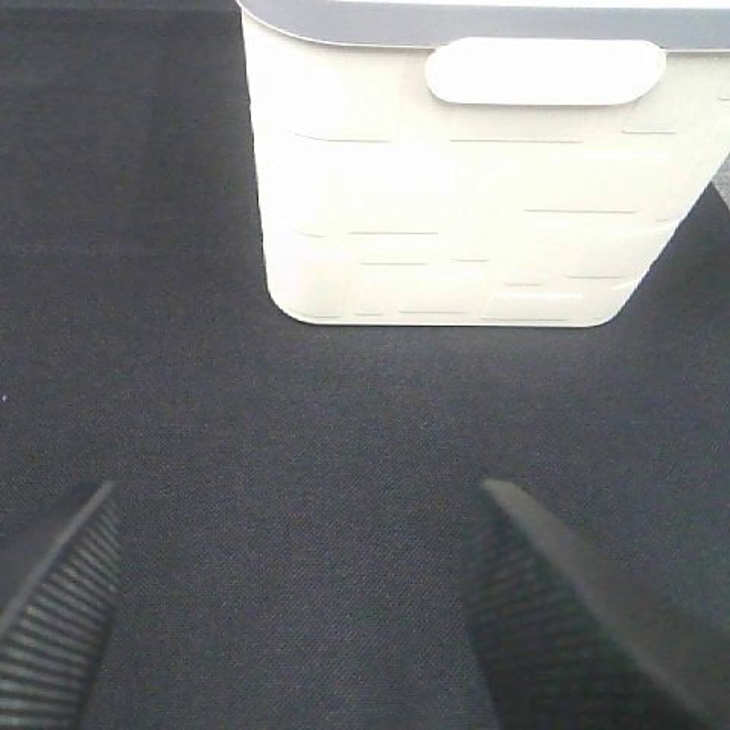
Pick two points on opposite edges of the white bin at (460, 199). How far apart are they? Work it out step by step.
Real span ≈ 21.3 cm
Edge pixels: (256, 163), (721, 163)
Span in pixels = 721 - 256 = 465 px
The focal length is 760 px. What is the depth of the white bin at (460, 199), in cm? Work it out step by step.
Distance from the camera = focal length · real span / span in pixels = 760 · 21.3 / 465 = 34.8 cm
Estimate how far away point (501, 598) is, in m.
0.109
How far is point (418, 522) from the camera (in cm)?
37.4
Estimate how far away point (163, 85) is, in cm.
59.3
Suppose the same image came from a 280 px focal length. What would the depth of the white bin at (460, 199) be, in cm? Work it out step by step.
Distance from the camera = focal length · real span / span in pixels = 280 · 21.3 / 465 = 12.8 cm
